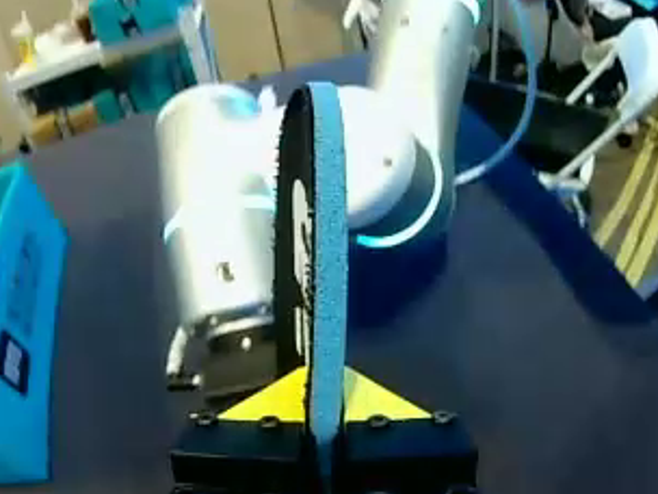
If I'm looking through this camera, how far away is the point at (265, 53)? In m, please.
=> 2.12m.
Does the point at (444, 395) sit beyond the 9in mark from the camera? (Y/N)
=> Y.
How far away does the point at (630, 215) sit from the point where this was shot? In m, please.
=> 1.45m.
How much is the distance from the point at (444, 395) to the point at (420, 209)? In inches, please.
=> 7in.
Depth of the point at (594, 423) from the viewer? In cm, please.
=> 34cm.
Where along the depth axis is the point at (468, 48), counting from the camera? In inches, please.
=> 15in.
